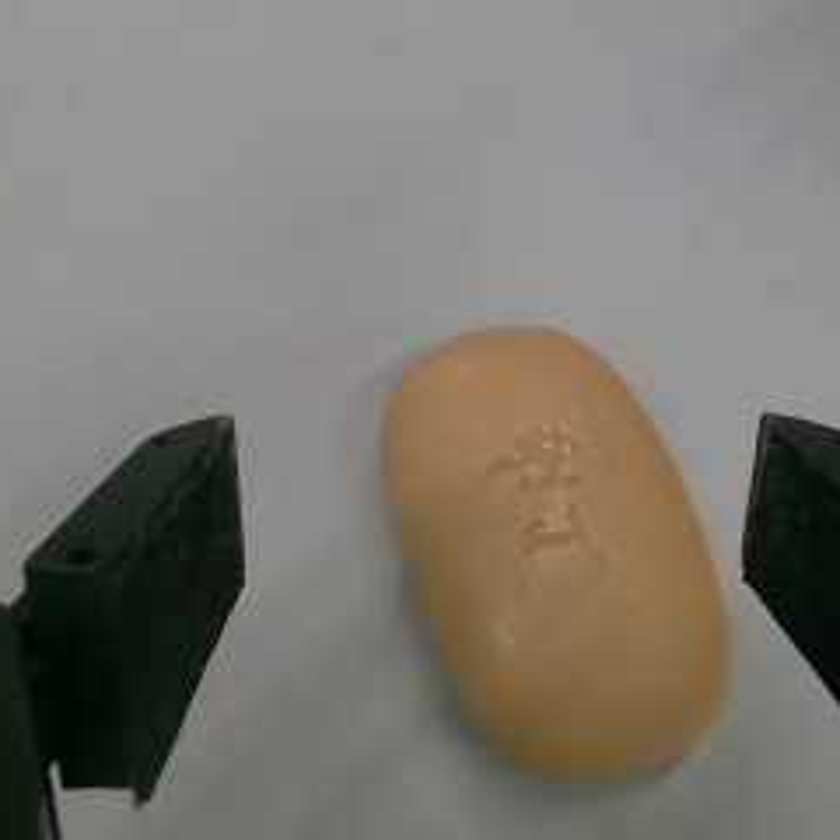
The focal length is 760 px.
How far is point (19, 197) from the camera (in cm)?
20.6
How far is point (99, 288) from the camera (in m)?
0.192
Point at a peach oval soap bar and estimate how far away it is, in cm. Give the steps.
Pixel: (554, 547)
Edges: (479, 333), (627, 775)
Size in pixels = √((627 - 479)² + (775 - 333)²) = 466 px
Actual size ≈ 8.9 cm
Depth = focal length × actual size / size in pixels = 760 × 8.9 / 466 = 14.5 cm
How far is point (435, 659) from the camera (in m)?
0.140
